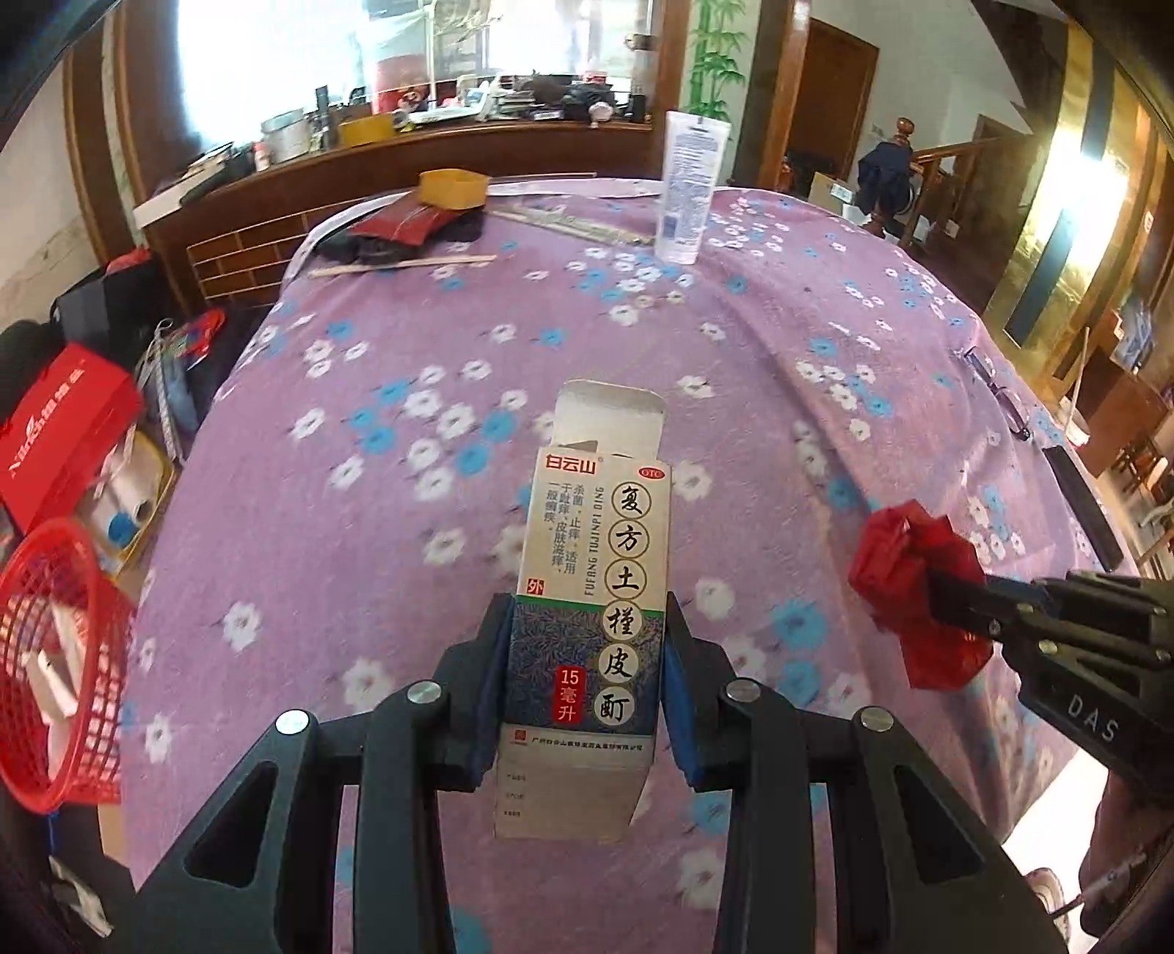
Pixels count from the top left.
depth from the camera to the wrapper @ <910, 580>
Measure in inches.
4.9 inches
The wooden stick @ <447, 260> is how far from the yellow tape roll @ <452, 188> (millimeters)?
85 millimeters
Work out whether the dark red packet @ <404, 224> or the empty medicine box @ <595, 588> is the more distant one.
the dark red packet
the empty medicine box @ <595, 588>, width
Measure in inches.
1.3 inches
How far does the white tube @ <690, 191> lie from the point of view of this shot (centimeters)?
35.5 centimeters
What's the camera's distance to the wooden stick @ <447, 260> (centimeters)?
38.7 centimeters
